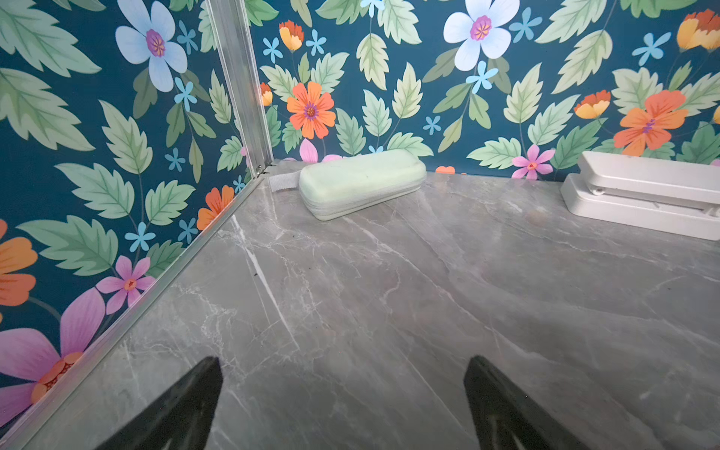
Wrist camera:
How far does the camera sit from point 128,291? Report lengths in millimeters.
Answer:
approximately 288 mm
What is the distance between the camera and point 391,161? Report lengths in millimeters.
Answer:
approximately 344 mm
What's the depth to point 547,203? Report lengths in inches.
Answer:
approximately 13 in
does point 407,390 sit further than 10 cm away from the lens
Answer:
yes
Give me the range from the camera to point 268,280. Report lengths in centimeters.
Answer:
approximately 25 cm
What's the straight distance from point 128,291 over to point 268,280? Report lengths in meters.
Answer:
approximately 0.18 m
